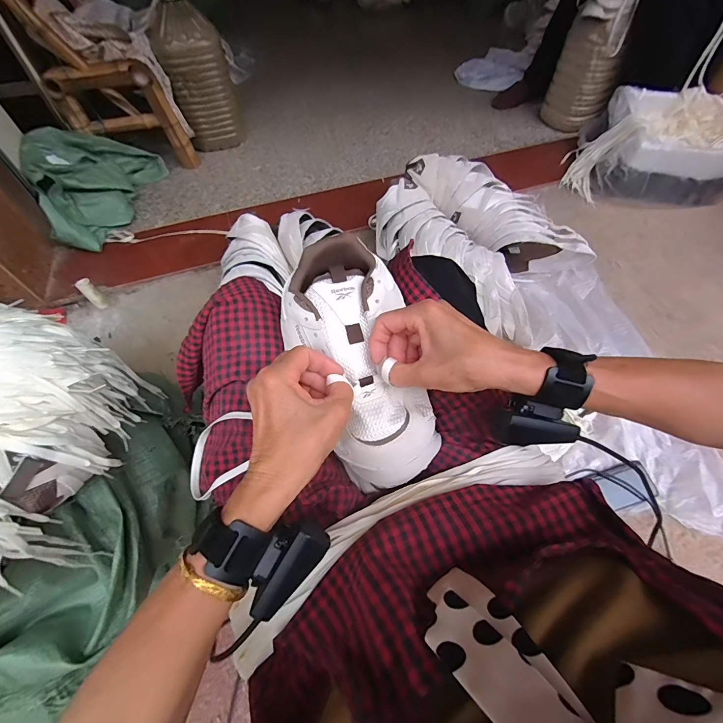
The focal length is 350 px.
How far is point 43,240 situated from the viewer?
3.013 ft

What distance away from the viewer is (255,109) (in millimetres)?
1364

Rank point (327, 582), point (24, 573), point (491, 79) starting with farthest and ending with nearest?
point (491, 79)
point (24, 573)
point (327, 582)

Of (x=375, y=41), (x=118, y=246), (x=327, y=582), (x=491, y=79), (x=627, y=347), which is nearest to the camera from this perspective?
(x=327, y=582)

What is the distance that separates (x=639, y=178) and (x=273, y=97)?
1346 millimetres

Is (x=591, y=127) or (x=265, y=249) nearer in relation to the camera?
(x=265, y=249)

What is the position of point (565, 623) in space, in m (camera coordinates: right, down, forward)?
(0.111, 0.142, 0.190)

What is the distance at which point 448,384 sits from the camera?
295 millimetres

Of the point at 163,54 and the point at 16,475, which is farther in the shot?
the point at 163,54

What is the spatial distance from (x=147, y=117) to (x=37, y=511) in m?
1.16

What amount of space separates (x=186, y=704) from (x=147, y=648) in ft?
0.16

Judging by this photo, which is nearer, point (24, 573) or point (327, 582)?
point (327, 582)

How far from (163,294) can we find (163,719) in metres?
0.89

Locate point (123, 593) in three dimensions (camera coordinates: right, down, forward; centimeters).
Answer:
(-30.1, 29.3, 44.2)

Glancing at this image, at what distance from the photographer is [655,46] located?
1055 millimetres

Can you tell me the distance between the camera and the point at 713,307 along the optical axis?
2.963ft

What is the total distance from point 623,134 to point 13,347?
53.03 inches

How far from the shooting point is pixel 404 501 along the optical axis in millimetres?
326

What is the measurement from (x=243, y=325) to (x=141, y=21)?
1309mm

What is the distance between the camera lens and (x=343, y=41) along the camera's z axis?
205.7 centimetres

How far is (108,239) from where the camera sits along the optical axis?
3.204 feet

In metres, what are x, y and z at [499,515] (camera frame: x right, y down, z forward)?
(0.111, 0.124, 0.281)

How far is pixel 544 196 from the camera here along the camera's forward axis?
106.9 centimetres
